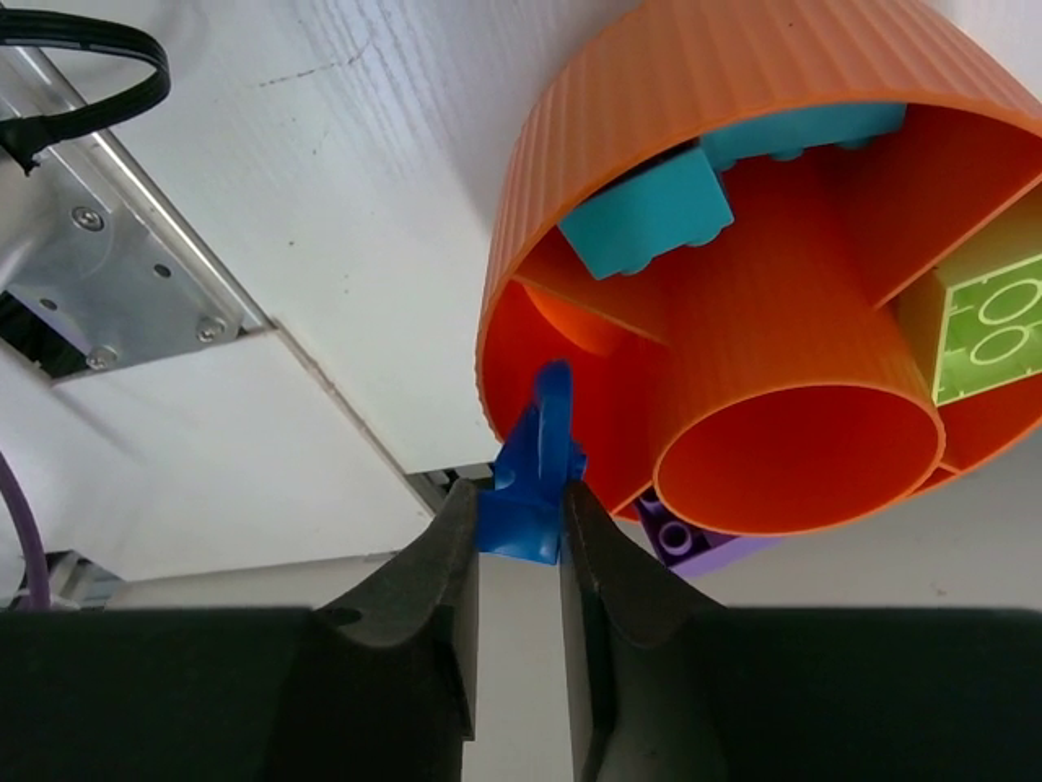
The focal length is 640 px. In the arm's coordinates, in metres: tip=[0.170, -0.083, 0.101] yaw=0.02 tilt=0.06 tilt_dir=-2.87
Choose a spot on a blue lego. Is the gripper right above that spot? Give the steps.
Blue lego: pixel (534, 465)
Spot straight below the gripper: (520, 492)
Error right in the image ≈ 0.003 m
Error up in the image ≈ 0.009 m
Image right, in the arm's axes = (cos(yaw), sin(yaw)) = (cos(0.02), sin(0.02)) = (1.000, 0.020)
Image up, in the arm's axes = (-sin(yaw), cos(yaw)) = (-0.020, 1.000)
Move = error right × image right + error up × image up = 0.003 × (1.000, 0.020) + 0.009 × (-0.020, 1.000) = (0.003, 0.009) m
New position = tip + move = (0.170, -0.083) + (0.003, 0.009) = (0.173, -0.074) m
Length of the move = √(0.003² + 0.009²) = 0.009 m
Lined up (within 0.02 m)? 0.009 < 0.02, so yes
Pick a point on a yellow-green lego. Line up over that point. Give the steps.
Yellow-green lego: pixel (993, 318)
Spot straight below the gripper: (520, 492)
Error right in the image ≈ 0.105 m
Error up in the image ≈ 0.031 m
Image right, in the arm's axes = (cos(yaw), sin(yaw)) = (cos(0.02), sin(0.02)) = (1.000, 0.020)
Image up, in the arm's axes = (-sin(yaw), cos(yaw)) = (-0.020, 1.000)
Move = error right × image right + error up × image up = 0.105 × (1.000, 0.020) + 0.031 × (-0.020, 1.000) = (0.104, 0.033) m
New position = tip + move = (0.170, -0.083) + (0.104, 0.033) = (0.274, -0.050) m
Length of the move = √(0.104² + 0.033²) = 0.109 m
Already lined up (within 0.02 m)? 0.109 ≥ 0.02, so no
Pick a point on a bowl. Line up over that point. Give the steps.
Bowl: pixel (717, 98)
Spot straight below the gripper: (520, 492)
Error right in the image ≈ 0.033 m
Error up in the image ≈ 0.076 m
Image right, in the arm's axes = (cos(yaw), sin(yaw)) = (cos(0.02), sin(0.02)) = (1.000, 0.020)
Image up, in the arm's axes = (-sin(yaw), cos(yaw)) = (-0.020, 1.000)
Move = error right × image right + error up × image up = 0.033 × (1.000, 0.020) + 0.076 × (-0.020, 1.000) = (0.031, 0.077) m
New position = tip + move = (0.170, -0.083) + (0.031, 0.077) = (0.201, -0.006) m
Length of the move = √(0.031² + 0.077²) = 0.083 m
Already lined up (within 0.02 m)? 0.083 ≥ 0.02, so no
